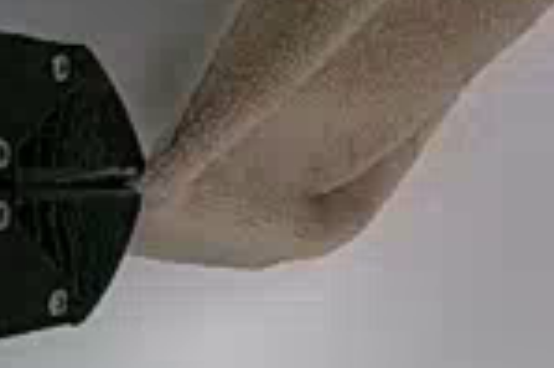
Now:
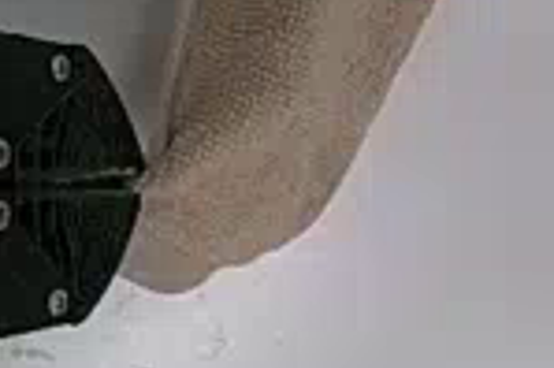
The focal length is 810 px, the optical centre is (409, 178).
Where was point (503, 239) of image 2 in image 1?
out of view
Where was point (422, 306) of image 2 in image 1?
out of view
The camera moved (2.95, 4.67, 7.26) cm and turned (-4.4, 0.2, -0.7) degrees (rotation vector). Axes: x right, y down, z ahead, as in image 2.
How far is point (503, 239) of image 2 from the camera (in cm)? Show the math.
In image 1: out of view, so can't triangulate
Estimated depth: about 38.4 cm
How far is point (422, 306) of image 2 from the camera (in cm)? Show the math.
In image 1: out of view, so can't triangulate
Estimated depth: about 37.4 cm
